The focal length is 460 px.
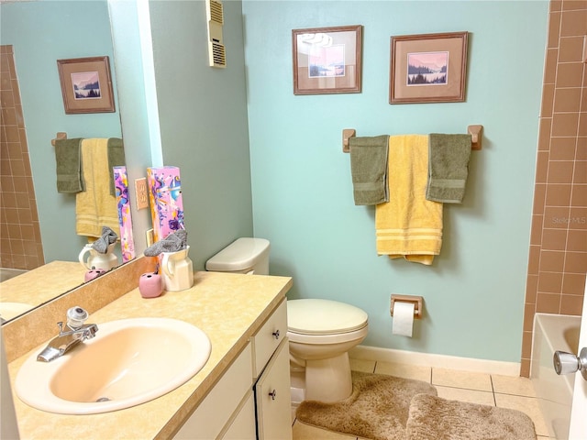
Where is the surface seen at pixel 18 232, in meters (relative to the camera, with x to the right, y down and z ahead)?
(-0.72, 0.03, 1.22)

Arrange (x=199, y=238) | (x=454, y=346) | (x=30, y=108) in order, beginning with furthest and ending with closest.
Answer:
(x=454, y=346)
(x=199, y=238)
(x=30, y=108)

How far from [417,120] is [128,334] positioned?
69.1 inches

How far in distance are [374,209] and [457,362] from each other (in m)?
0.98

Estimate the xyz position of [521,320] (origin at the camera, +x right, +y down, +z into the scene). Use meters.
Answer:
(1.21, 0.54, 2.48)

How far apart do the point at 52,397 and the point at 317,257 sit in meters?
1.84

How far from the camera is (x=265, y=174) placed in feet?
8.86

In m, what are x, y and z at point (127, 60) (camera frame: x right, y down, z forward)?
(-0.59, -0.57, 1.66)

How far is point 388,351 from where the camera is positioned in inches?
106

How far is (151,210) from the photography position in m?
1.74

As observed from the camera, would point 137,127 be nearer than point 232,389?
No

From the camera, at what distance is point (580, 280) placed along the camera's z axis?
2336mm

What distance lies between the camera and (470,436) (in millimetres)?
2055

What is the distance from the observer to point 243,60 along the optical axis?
2561mm

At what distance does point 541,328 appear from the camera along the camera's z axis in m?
2.32

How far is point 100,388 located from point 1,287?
0.37 metres

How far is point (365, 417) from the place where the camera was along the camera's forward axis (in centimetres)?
221

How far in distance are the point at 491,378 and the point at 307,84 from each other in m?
1.88

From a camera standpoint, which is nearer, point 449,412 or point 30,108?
point 30,108

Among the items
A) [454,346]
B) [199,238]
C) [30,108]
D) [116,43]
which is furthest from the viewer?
[454,346]

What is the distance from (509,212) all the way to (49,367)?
215 cm

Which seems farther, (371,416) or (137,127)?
(371,416)

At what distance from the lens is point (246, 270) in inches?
84.7
